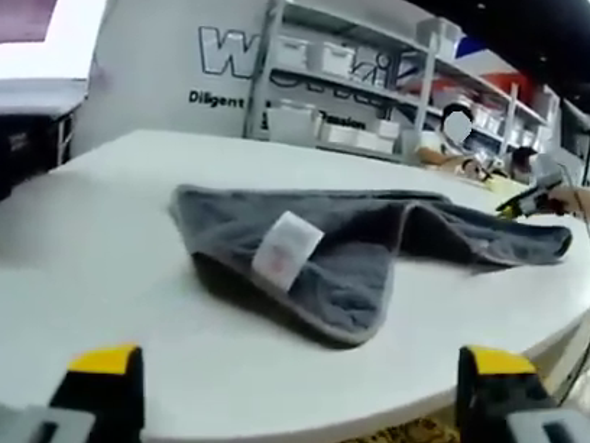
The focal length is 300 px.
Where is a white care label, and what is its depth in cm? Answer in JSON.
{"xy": [287, 246], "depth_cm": 19.2}
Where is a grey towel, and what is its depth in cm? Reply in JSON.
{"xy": [339, 294], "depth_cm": 20.7}
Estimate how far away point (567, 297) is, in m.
0.303
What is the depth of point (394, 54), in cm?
299.5
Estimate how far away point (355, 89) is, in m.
3.007
